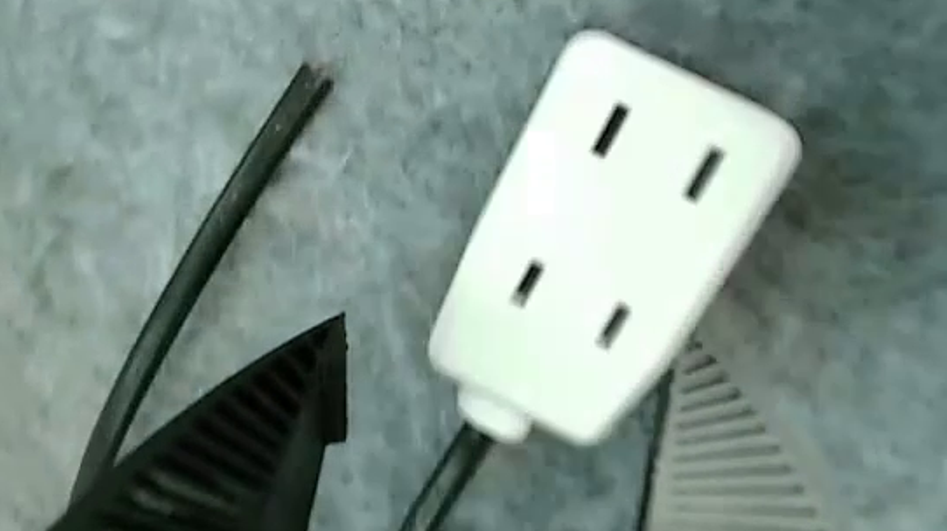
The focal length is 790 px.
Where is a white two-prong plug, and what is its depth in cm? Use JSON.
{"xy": [642, 179], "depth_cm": 9.7}
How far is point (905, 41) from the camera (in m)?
0.101
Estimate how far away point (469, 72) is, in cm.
11.3
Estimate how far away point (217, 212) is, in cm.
12.5
